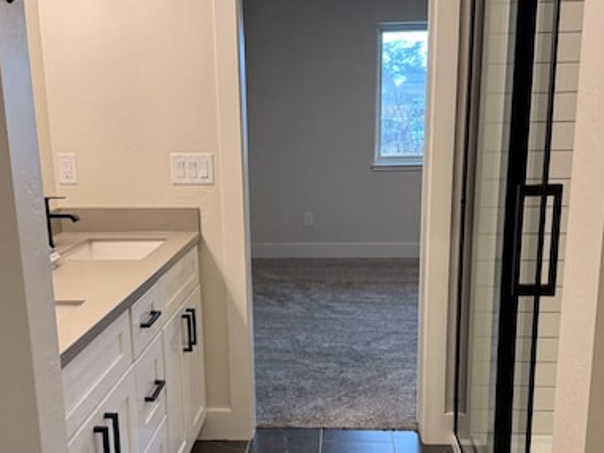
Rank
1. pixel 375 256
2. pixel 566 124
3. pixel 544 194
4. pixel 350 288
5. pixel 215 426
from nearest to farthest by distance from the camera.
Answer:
pixel 544 194 < pixel 566 124 < pixel 215 426 < pixel 350 288 < pixel 375 256

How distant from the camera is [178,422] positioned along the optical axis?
2.34m

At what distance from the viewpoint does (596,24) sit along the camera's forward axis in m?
1.04

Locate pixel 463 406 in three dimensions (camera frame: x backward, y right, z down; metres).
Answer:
(-2.62, 0.64, 0.71)

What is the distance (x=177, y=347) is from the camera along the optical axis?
2.33 m

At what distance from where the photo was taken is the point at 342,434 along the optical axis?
2828 millimetres

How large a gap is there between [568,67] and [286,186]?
162 inches

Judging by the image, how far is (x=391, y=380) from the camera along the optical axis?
3396 millimetres

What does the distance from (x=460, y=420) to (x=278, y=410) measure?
2.78 ft

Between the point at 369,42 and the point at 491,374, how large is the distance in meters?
4.25

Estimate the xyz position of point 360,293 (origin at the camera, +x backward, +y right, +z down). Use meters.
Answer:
(-5.08, 0.44, 0.51)

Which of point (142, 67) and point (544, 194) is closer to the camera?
point (544, 194)

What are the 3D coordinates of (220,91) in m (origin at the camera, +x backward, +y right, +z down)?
(-2.54, -0.30, -0.50)

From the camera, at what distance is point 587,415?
1.07 metres

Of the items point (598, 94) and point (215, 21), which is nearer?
point (598, 94)

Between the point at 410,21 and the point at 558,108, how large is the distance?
12.6 feet

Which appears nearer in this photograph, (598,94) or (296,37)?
(598,94)

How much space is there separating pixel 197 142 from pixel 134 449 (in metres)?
1.20

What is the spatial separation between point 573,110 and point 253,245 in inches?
163

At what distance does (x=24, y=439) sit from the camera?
44.5 inches

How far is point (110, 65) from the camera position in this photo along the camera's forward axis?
2.57 metres

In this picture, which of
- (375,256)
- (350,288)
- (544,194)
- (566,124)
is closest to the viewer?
(544,194)

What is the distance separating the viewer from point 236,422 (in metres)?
2.78
